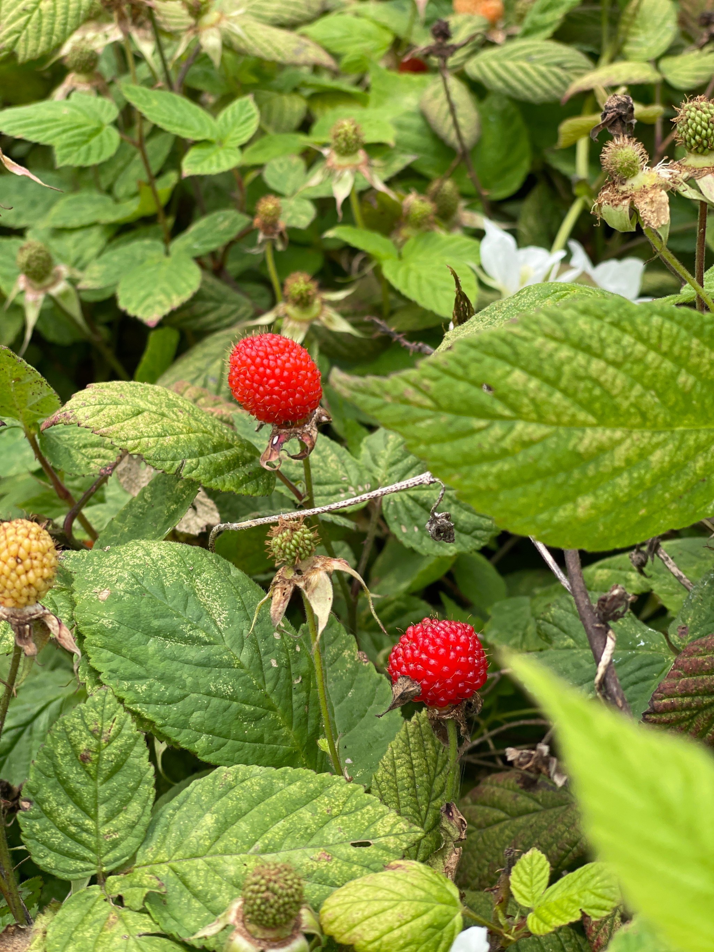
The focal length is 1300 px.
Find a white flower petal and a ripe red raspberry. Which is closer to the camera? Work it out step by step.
White flower petal: at (500, 258), depth ≈ 39.6 cm
Ripe red raspberry: at (440, 660), depth ≈ 25.4 cm
Depths: 25.4 < 39.6
Closer to the camera: ripe red raspberry
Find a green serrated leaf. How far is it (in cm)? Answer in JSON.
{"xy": [253, 833], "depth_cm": 24.4}
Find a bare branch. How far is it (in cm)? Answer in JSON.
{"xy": [325, 508], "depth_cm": 27.6}
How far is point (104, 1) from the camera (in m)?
0.418
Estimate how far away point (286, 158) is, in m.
0.435
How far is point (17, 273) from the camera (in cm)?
42.2
